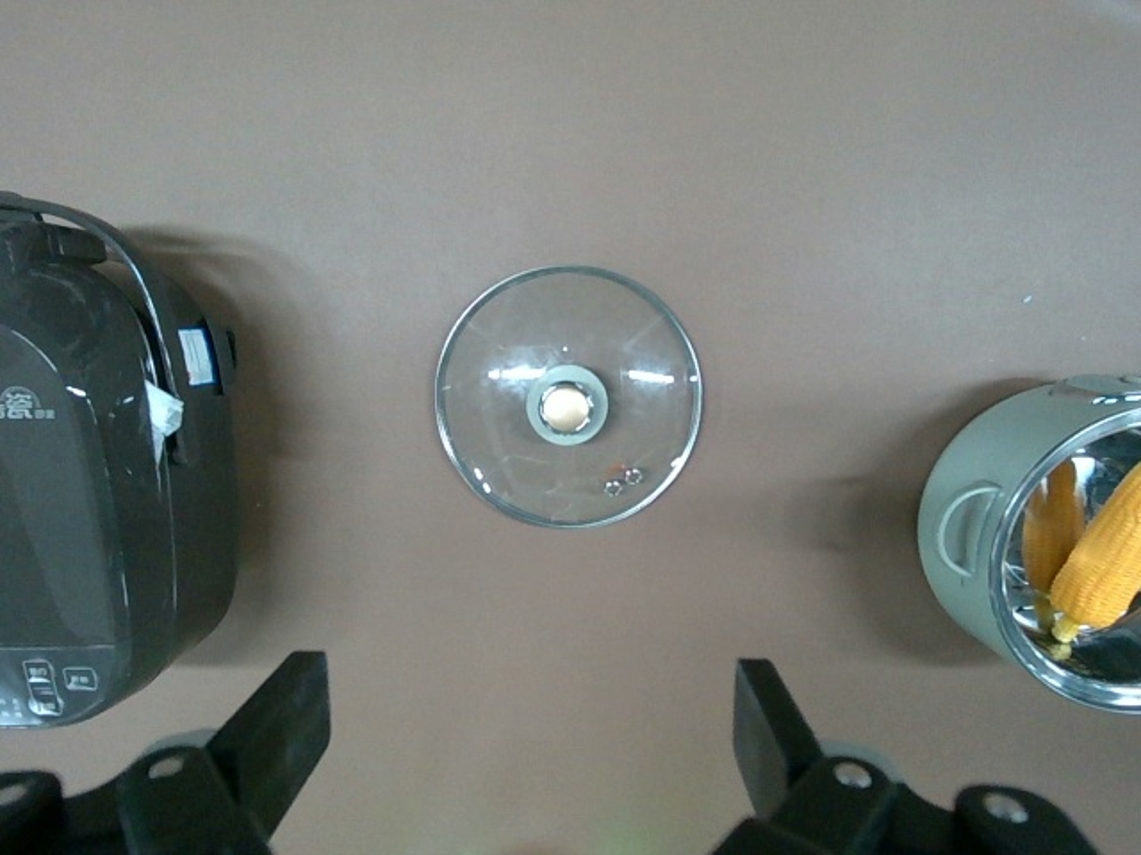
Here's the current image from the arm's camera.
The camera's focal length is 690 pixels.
Could you tell me whether the lid at (567, 378) would fit into a gap 100 mm wide? Return JSON. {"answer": false}
